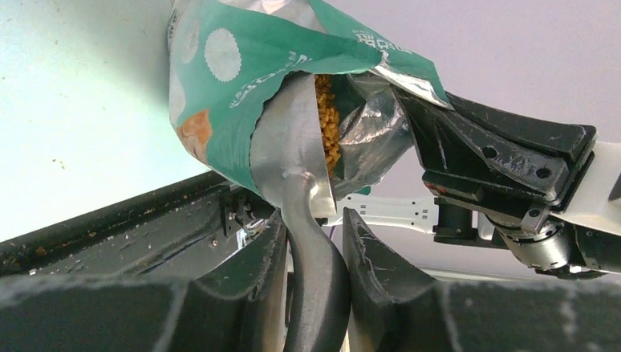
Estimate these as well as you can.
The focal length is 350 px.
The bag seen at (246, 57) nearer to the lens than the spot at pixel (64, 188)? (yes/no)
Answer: Yes.
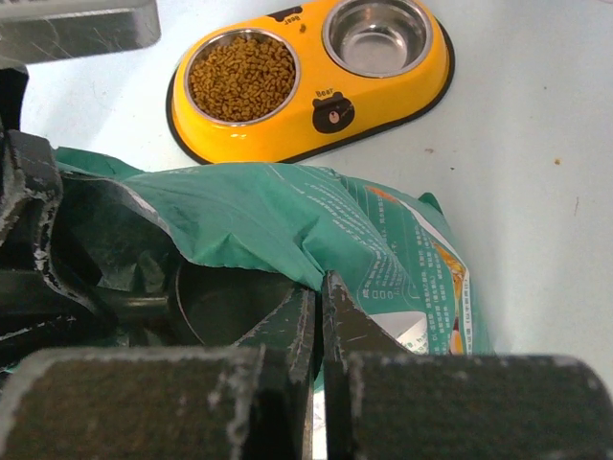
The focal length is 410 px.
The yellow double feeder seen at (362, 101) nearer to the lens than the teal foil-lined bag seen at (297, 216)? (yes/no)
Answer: No.
